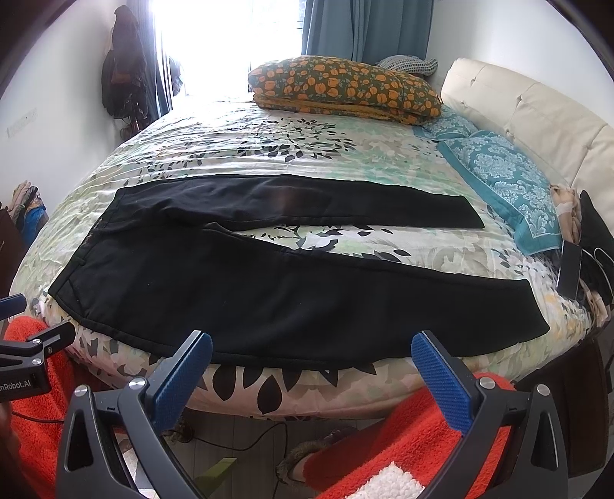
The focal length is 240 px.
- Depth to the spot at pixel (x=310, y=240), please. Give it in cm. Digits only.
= 38.3
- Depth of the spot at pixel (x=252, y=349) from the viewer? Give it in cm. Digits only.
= 24.6
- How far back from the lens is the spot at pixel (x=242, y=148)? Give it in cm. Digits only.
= 63.7
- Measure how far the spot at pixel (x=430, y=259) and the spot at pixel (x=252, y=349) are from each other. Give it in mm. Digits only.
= 317
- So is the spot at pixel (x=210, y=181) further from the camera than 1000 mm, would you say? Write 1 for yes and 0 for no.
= 0
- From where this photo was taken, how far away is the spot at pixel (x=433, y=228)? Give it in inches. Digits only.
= 17.3
